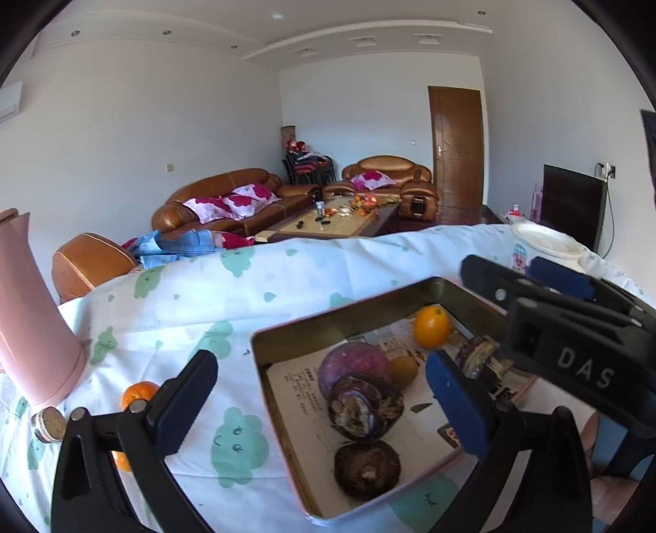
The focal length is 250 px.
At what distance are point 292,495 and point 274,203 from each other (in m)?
2.989

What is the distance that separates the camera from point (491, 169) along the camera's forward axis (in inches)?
120.38

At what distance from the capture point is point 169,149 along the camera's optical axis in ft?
7.028

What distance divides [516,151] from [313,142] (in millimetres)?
3286

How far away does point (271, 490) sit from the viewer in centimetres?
11.7

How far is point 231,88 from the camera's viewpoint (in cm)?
269.7

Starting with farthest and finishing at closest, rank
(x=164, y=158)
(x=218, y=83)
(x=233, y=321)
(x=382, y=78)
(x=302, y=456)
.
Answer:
(x=382, y=78) → (x=218, y=83) → (x=164, y=158) → (x=233, y=321) → (x=302, y=456)

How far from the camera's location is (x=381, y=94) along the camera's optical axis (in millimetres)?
3197

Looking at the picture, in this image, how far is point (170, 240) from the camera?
1.276 m

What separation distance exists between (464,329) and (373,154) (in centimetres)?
418.8

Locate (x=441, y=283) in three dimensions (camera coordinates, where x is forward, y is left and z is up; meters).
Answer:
(0.242, -0.127, -0.003)

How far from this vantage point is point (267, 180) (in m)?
3.359

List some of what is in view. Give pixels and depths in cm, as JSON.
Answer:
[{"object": "round purple fruit", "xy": [353, 363], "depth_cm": 15.4}, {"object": "small yellowish fruit", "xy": [404, 369], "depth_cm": 17.7}, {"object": "rectangular tin tray", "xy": [349, 312], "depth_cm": 21.9}]

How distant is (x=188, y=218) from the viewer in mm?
2099

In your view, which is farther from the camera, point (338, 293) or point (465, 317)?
point (338, 293)

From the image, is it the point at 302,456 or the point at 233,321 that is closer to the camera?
the point at 302,456

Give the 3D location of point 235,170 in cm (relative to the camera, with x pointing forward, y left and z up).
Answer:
(313.5, 119.4, 154.4)

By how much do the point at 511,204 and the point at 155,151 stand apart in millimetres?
4302
